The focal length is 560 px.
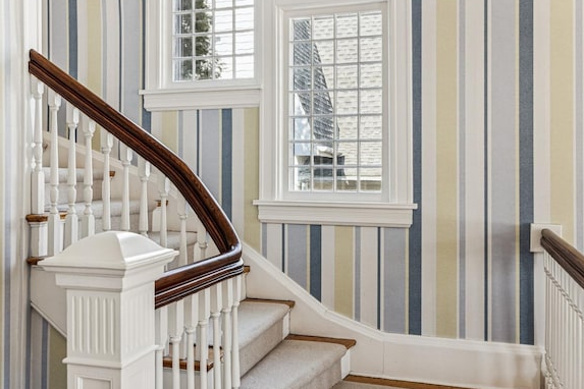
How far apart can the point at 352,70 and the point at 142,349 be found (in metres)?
2.43

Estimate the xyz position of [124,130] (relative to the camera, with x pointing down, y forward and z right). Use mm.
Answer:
(-287, 2503, -753)

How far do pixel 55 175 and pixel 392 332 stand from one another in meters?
2.05

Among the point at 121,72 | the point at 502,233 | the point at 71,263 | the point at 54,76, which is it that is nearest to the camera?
the point at 71,263

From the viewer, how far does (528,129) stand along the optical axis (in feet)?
10.1

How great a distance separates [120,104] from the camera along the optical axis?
3.75 meters

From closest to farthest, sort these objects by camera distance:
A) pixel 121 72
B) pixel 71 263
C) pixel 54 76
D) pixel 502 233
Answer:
1. pixel 71 263
2. pixel 54 76
3. pixel 502 233
4. pixel 121 72

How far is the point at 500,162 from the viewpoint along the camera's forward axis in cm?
312

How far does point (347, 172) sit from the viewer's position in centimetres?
344

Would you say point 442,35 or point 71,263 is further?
point 442,35

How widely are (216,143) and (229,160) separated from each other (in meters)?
0.14

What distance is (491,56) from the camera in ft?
10.2

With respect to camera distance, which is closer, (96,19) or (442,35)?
(442,35)

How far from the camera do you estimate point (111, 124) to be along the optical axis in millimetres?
2496

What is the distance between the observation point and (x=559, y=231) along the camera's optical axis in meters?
3.03

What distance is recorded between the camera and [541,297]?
3.08 meters

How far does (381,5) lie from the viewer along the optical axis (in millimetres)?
3312

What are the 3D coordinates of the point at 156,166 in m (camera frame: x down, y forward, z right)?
(-0.13, 2.51, -0.61)

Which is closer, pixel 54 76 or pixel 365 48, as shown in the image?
pixel 54 76

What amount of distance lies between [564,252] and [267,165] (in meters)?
1.75

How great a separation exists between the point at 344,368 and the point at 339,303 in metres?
0.37

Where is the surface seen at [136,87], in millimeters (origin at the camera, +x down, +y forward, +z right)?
(-720, 3716, -1044)

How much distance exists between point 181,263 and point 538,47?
7.28 ft
